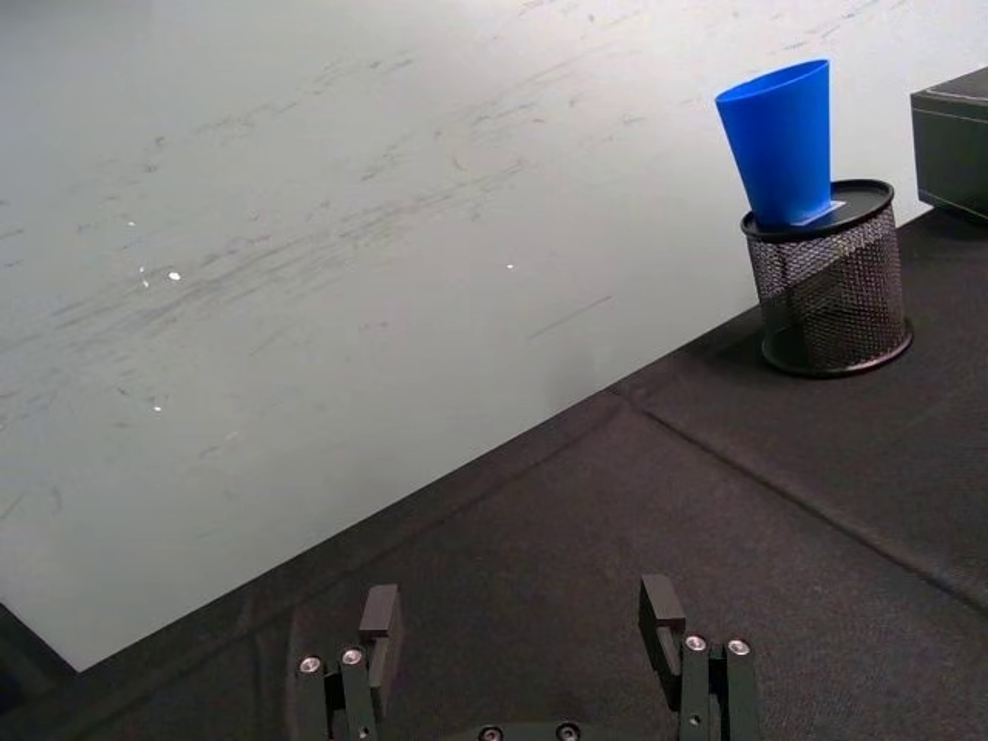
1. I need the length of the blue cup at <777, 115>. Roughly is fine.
4 inches
